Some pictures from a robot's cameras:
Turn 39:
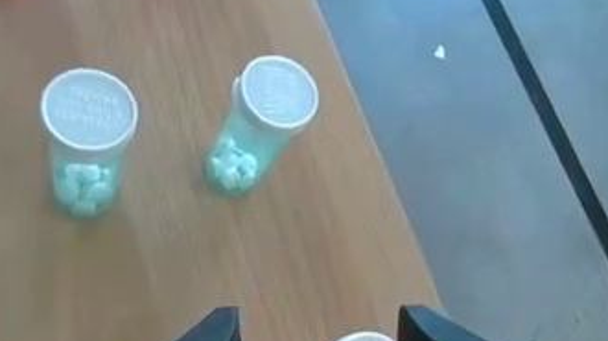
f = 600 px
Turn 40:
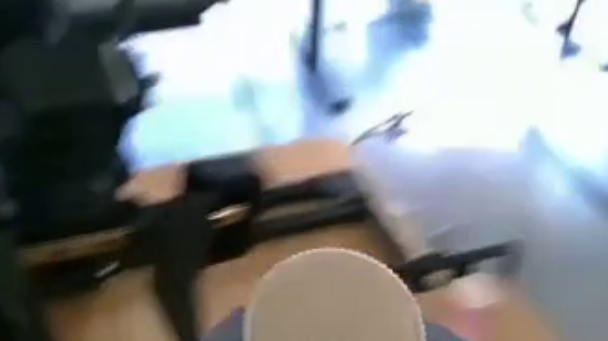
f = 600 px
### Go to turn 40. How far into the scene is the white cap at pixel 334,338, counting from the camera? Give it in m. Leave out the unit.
0.081

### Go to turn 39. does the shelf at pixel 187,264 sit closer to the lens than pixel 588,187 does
Yes

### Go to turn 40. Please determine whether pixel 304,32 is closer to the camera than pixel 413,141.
No

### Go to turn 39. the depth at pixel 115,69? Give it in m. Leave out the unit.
0.241

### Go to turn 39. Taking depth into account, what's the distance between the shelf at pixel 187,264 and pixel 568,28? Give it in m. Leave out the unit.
2.061

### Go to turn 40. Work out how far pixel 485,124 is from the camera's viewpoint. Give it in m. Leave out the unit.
2.530

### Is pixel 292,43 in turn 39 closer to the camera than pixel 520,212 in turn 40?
Yes

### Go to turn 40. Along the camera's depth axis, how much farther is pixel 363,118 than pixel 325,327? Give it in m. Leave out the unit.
2.460

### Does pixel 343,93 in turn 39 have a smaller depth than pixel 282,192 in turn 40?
Yes

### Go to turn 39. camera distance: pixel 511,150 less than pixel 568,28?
Yes

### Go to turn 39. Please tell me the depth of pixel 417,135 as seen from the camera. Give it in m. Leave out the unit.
1.608

